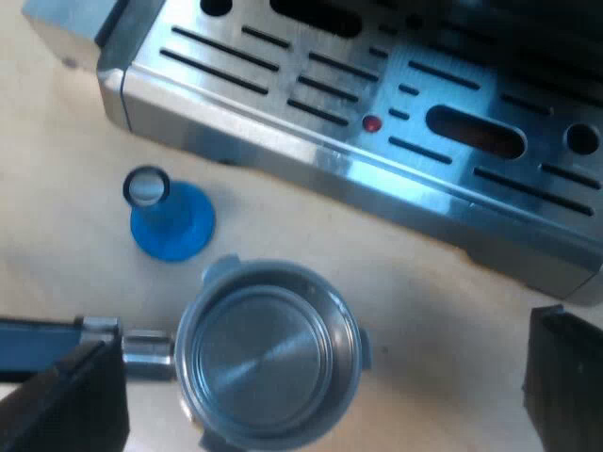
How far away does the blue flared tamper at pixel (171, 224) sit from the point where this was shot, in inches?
12.7
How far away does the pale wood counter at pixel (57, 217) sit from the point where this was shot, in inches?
14.2
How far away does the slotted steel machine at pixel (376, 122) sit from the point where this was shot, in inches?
12.5
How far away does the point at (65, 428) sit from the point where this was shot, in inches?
3.2
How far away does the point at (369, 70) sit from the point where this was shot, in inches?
12.8
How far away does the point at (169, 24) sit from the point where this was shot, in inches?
13.0
